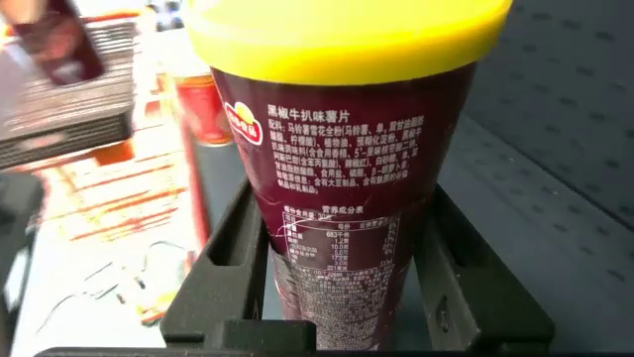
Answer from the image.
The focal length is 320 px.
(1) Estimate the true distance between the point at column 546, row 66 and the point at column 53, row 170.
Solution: roughly 86.0 centimeters
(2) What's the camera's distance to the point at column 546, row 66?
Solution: Roughly 28.6 centimeters.
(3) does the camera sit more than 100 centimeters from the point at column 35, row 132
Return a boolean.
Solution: False
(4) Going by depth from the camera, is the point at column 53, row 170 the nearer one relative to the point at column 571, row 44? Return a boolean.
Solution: False
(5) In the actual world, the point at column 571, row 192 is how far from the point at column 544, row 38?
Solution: That's roughly 14.0 centimeters.
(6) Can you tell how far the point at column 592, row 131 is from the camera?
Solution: Depth: 26.7 centimeters.
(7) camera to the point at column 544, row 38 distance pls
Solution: Depth: 28.1 centimeters.
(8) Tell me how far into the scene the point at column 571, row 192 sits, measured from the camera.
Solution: That's 29.8 centimeters.
